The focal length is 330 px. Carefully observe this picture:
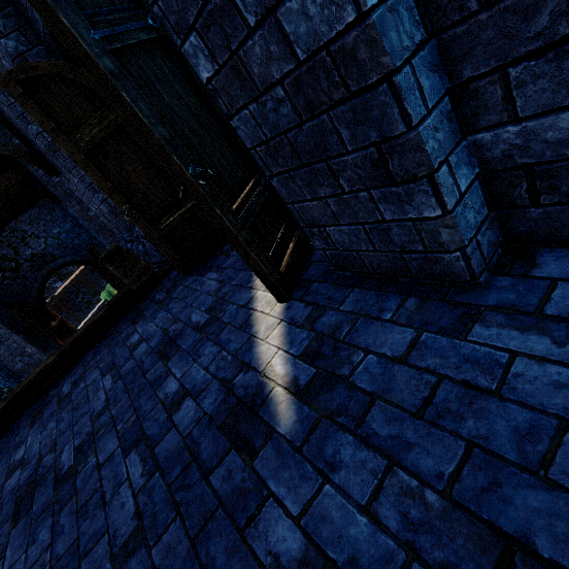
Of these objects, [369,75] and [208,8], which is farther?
[208,8]

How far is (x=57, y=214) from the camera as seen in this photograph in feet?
45.3

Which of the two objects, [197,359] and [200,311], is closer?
[197,359]

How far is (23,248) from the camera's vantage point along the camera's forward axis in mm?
13281

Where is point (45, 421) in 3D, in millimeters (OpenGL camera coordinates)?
(-2537, -1449, -3410)

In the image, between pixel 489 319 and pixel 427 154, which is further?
pixel 489 319

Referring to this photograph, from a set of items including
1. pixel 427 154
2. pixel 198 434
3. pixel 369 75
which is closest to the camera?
pixel 369 75

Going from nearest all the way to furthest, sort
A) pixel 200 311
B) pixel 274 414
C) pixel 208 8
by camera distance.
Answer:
1. pixel 208 8
2. pixel 274 414
3. pixel 200 311

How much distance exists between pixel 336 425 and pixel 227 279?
86.2 inches

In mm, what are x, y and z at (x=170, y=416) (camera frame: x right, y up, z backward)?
(-758, -878, -2160)

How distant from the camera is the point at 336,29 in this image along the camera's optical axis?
1045 mm

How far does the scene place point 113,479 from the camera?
6.62 ft

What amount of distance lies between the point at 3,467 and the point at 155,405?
7.20 feet

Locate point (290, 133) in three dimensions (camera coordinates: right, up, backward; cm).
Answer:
(2, 70, -153)

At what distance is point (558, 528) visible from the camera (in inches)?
33.6

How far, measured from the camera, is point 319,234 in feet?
6.63

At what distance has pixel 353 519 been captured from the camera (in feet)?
3.68

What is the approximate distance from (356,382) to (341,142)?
105 cm

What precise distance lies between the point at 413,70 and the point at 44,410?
460cm

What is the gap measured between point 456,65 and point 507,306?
3.05ft

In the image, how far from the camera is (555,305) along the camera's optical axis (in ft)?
4.16

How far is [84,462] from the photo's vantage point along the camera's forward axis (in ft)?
7.77

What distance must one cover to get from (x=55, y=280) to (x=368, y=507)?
45.1 metres
